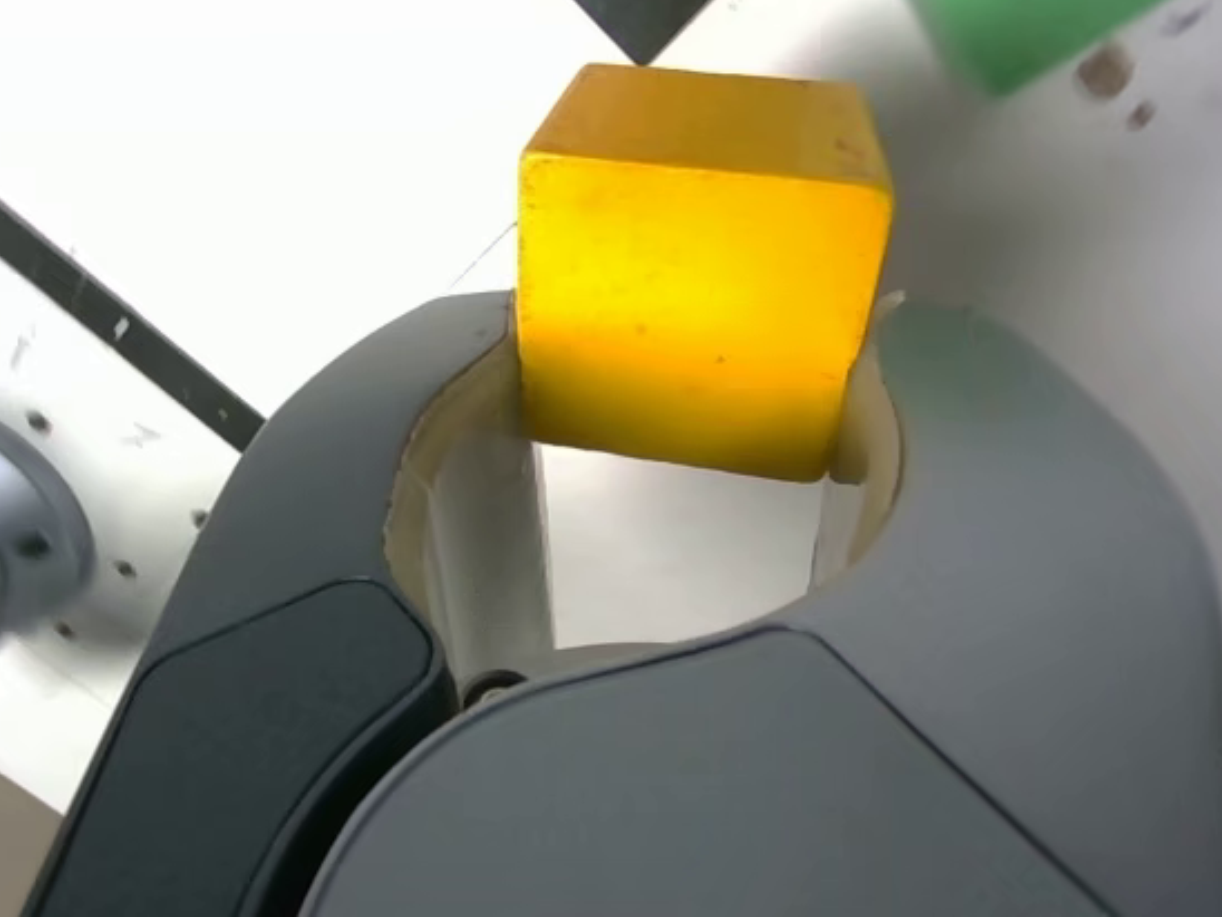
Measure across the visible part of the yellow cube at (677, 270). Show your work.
Physical size: about 3.9 cm
Edges: (519, 257), (877, 287)
Size in pixels = sqrt((877 - 519)^2 + (287 - 257)^2) = 359 px
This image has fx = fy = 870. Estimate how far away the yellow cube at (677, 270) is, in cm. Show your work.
Depth = focal length * physical size / size in pixels = 870 * 3.9 / 359 = 9.5 cm
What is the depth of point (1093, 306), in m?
0.229
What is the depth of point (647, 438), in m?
0.107
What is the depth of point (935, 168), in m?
0.221
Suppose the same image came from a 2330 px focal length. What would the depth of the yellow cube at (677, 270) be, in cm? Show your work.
Depth = focal length * physical size / size in pixels = 2330 * 3.9 / 359 = 25.3 cm
